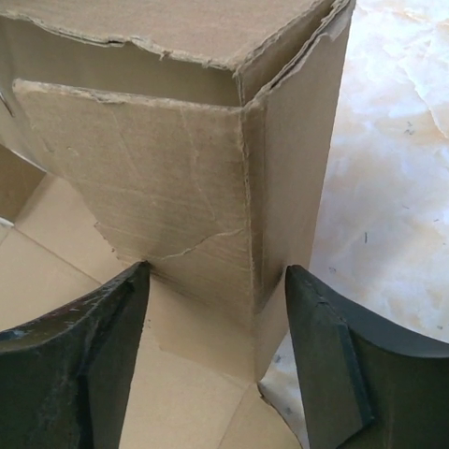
Lining my fingers up with the cardboard at (183, 114) takes a sideways move of 0.005 m left.
In camera coordinates, the cardboard at (183, 114) has a depth of 0.081 m.
